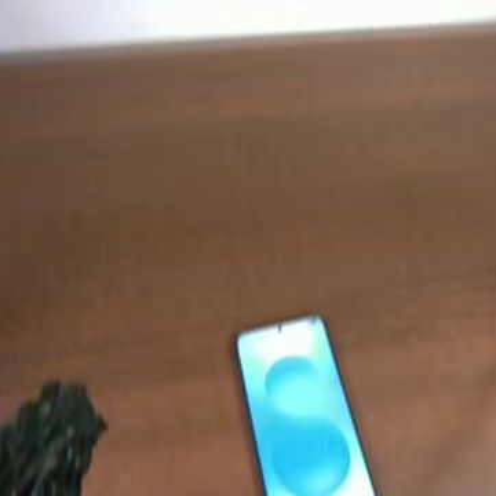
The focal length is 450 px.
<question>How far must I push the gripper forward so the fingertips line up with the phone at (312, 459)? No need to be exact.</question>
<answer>Estimated 15cm.</answer>
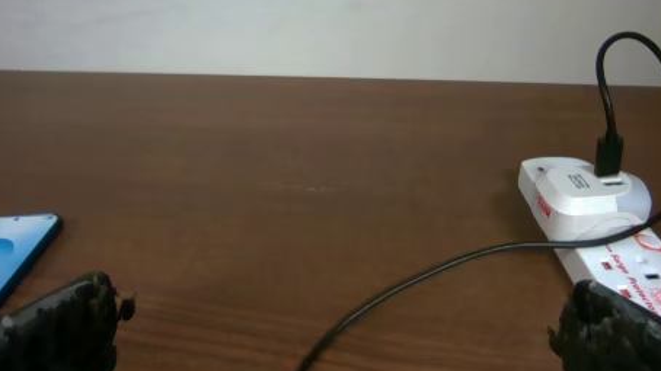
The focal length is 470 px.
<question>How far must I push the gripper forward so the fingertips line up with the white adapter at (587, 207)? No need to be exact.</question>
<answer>Estimated 19cm.</answer>
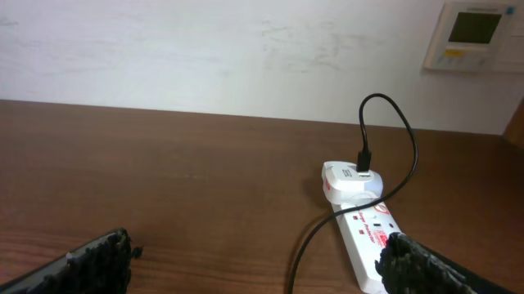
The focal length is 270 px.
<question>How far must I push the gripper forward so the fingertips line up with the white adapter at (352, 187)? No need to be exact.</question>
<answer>Estimated 21cm.</answer>
